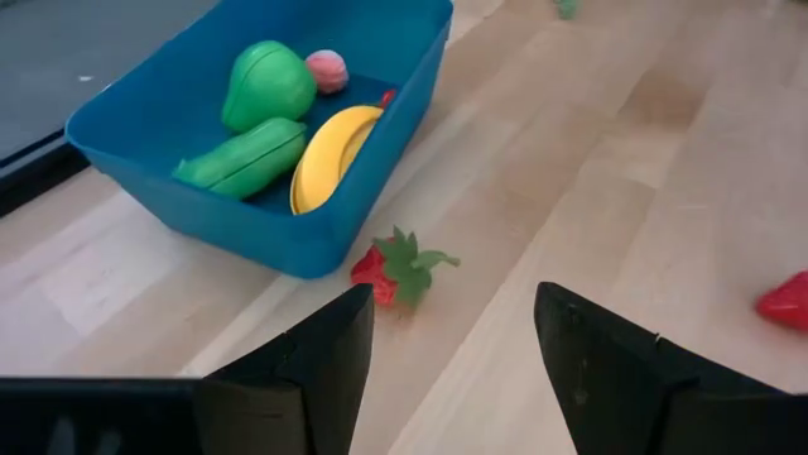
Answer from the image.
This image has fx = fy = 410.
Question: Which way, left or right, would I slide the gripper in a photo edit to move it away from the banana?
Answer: right

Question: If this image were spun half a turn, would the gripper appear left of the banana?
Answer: yes

